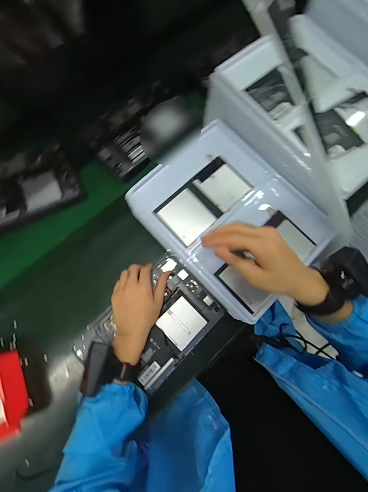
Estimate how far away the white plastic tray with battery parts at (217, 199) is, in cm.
41.2
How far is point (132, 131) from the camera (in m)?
0.515
